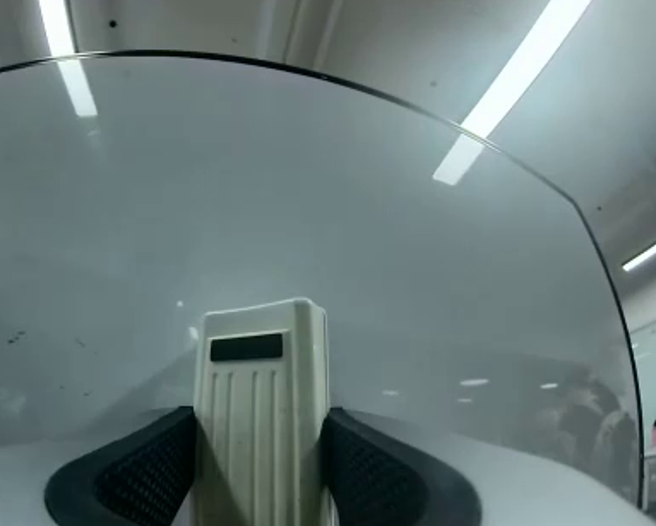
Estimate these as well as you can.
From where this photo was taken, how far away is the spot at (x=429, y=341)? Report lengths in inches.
The spot at (x=429, y=341) sits about 6.2 in away.
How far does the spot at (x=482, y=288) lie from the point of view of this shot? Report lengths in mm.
Maybe 199 mm.
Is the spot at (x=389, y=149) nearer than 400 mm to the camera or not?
yes
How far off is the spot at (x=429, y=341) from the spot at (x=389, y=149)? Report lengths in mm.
Best guess: 187 mm.
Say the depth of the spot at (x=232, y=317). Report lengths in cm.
9.5 cm.
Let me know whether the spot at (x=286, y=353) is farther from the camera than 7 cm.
yes
